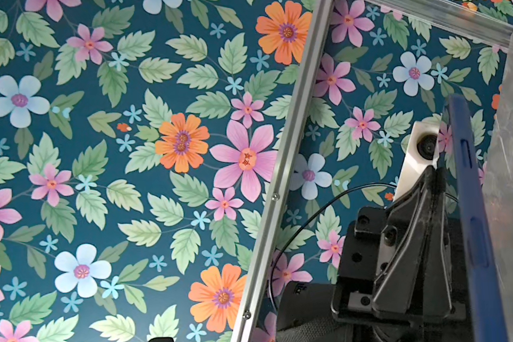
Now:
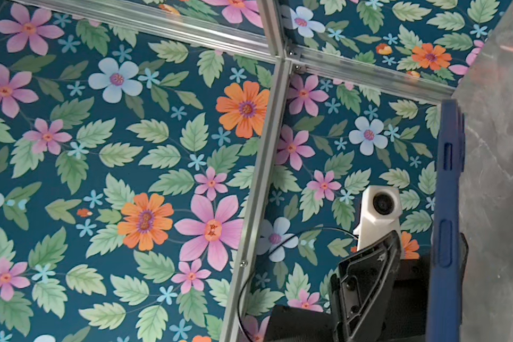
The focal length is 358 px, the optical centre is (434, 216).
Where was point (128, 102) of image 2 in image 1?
[168, 15]
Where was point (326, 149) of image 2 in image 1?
[368, 84]
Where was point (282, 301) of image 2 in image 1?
[312, 240]
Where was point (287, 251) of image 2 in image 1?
[320, 190]
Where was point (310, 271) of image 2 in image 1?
[342, 213]
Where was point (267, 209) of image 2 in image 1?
[302, 143]
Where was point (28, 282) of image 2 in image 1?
[72, 190]
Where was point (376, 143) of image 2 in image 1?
[421, 83]
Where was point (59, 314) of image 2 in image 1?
[100, 225]
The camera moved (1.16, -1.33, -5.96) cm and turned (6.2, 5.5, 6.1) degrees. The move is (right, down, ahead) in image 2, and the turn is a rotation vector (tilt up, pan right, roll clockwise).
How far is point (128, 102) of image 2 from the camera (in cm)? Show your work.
In image 1: (168, 15)
Lens distortion: small, but non-square pixels can throw off triangulation
Depth ≈ 71.4 cm
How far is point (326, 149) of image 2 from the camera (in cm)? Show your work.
In image 1: (368, 84)
Lens distortion: small, but non-square pixels can throw off triangulation
Depth ≈ 81.5 cm
